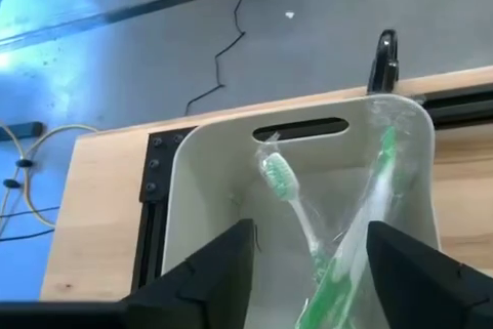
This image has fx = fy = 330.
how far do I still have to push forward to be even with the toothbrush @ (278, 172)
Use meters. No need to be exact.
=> The toothbrush @ (278, 172) is 0.09 m ahead.
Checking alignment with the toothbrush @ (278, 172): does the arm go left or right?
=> Left for the toothbrush @ (278, 172).
